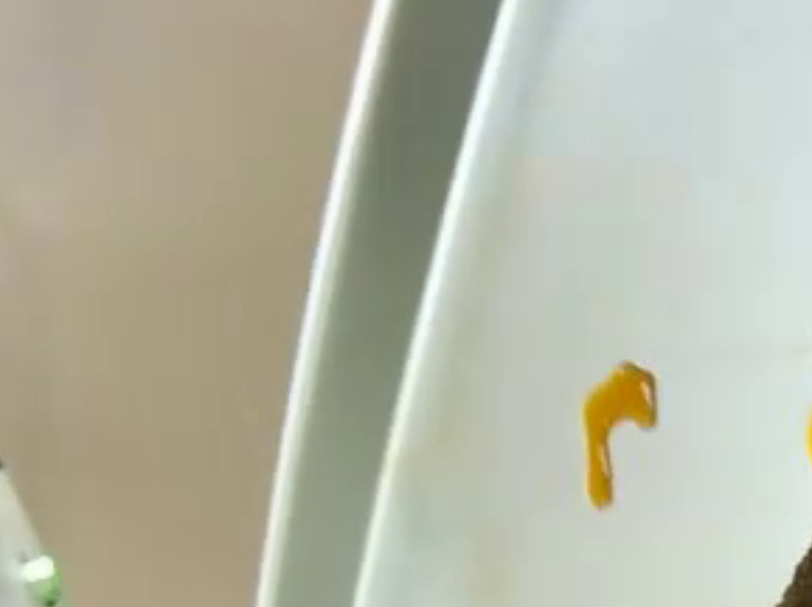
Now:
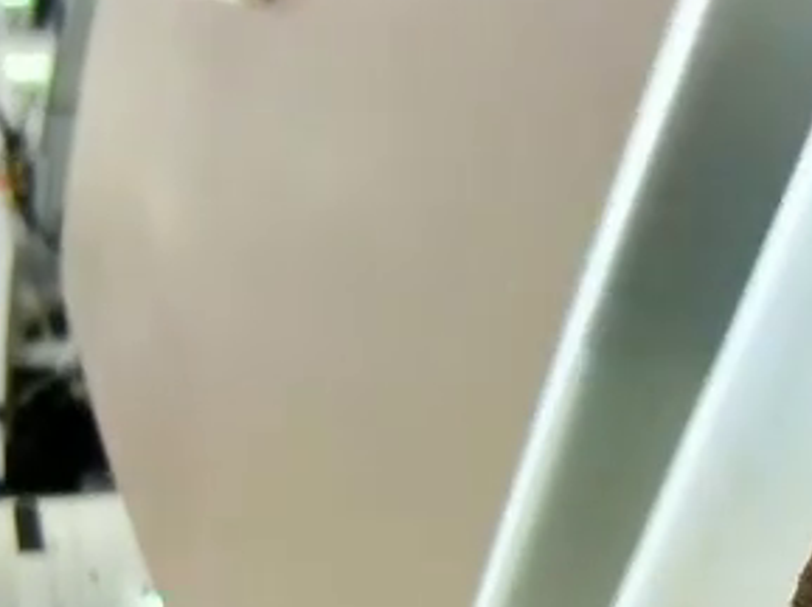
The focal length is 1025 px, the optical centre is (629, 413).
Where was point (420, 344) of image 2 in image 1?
[242, 202]
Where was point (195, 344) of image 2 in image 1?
[54, 277]
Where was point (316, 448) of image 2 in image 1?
[164, 323]
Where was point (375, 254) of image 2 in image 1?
[203, 143]
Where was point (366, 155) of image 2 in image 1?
[193, 67]
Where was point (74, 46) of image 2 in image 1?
out of view
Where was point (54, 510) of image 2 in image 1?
out of view
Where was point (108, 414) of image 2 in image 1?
out of view
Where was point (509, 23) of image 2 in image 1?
out of view
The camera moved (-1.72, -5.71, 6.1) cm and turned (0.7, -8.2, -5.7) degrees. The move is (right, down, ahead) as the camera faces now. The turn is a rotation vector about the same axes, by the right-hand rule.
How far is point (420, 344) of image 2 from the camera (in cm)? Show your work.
In image 1: (242, 202)
Lens distortion: too large to triangulate
Depth ~ 27.3 cm
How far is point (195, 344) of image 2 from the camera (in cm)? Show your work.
In image 1: (54, 277)
Lens distortion: too large to triangulate
Depth ~ 44.6 cm
